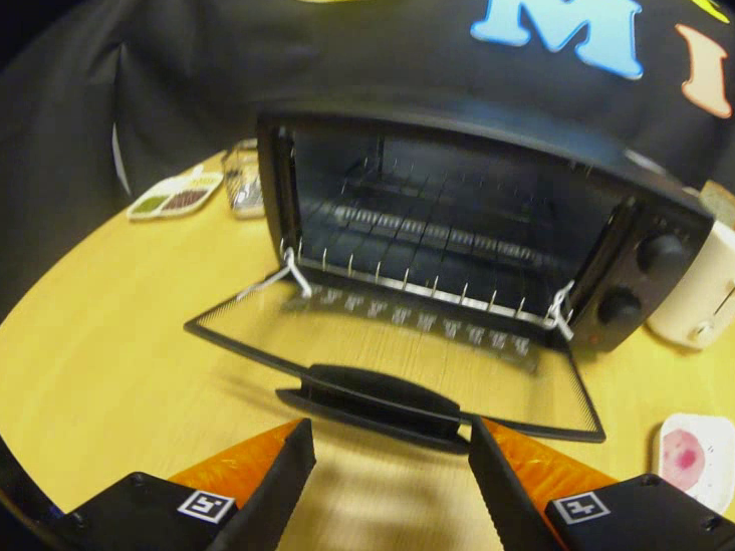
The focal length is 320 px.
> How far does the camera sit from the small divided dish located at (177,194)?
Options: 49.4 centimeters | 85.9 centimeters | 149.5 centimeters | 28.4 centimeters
49.4 centimeters
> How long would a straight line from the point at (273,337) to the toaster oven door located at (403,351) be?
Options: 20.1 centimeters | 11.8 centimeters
11.8 centimeters
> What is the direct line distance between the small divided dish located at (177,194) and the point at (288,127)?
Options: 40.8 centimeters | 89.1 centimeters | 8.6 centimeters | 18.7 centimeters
40.8 centimeters
